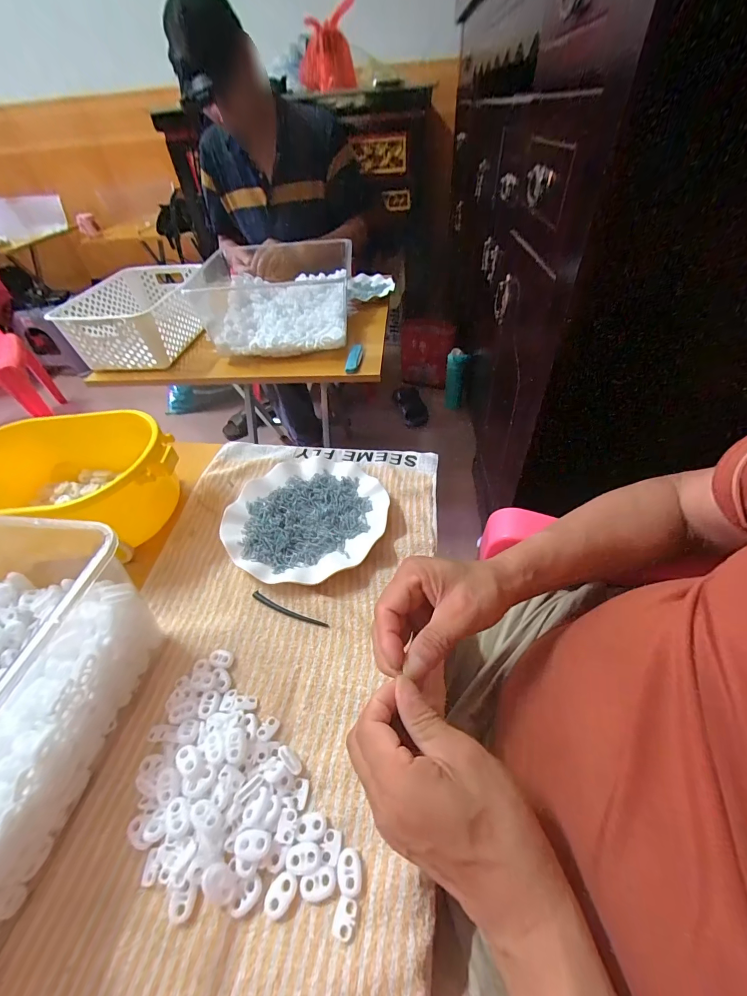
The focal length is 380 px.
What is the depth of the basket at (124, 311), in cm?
81.1
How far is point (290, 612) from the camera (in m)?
0.370
